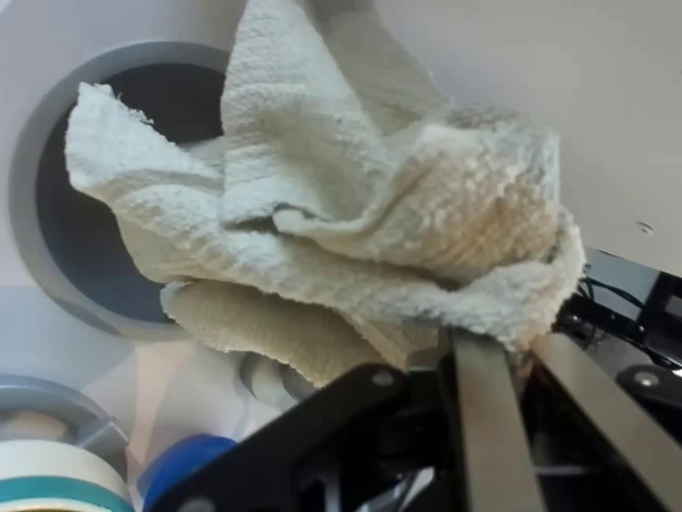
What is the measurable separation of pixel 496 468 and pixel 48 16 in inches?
10.90

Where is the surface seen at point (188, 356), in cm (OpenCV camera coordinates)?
(-9.0, 6.0, 34.7)

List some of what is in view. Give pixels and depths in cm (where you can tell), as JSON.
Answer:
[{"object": "tall white cabinet side wall", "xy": [653, 147]}, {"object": "grey round sink", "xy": [30, 203], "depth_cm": 28.5}]

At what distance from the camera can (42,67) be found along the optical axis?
0.890 feet

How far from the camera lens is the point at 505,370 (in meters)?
0.115

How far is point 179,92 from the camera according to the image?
298mm

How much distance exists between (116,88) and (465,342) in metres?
0.231

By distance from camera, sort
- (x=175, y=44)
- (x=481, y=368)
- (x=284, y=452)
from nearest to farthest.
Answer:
(x=284, y=452), (x=481, y=368), (x=175, y=44)

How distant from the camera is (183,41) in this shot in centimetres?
29.4

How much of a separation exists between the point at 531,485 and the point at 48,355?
0.294m

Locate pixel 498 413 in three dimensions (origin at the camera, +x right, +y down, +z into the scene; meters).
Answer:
(0.028, 0.028, 0.098)

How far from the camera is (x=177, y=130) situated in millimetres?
303

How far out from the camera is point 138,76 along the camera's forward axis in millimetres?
288

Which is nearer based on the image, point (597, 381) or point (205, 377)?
point (597, 381)

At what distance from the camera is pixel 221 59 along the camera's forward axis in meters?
0.302

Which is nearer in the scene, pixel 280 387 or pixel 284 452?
pixel 284 452

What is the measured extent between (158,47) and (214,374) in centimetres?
19.0

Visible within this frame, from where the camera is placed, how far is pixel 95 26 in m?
0.276
